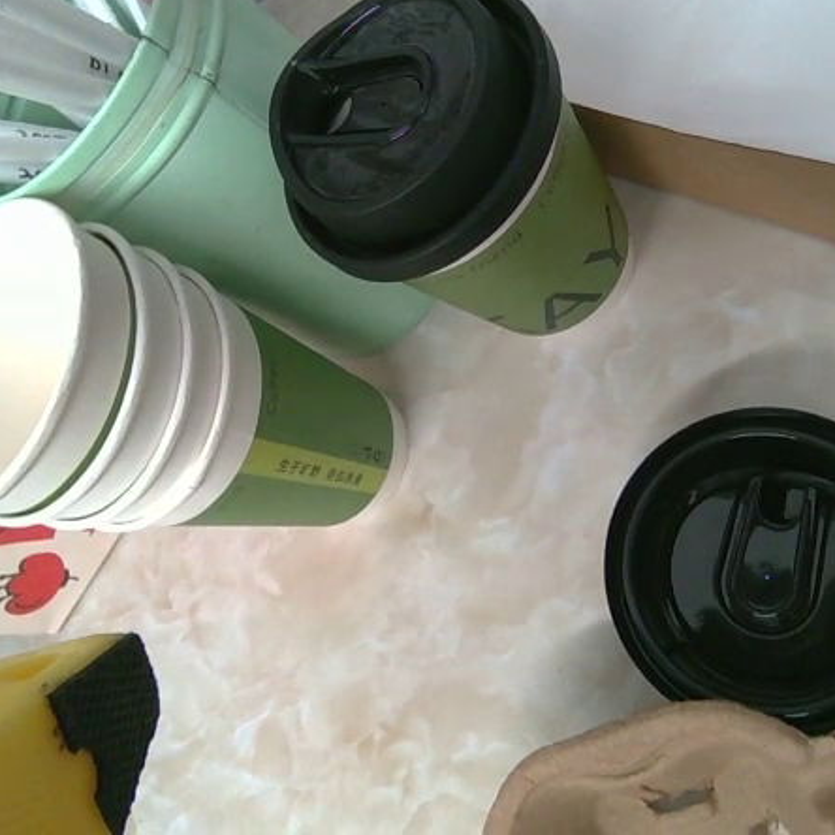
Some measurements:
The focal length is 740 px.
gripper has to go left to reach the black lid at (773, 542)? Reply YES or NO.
NO.
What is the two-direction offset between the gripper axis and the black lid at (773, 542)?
Right 78 mm, down 63 mm.
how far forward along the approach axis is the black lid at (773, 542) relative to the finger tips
Approximately 108 mm.
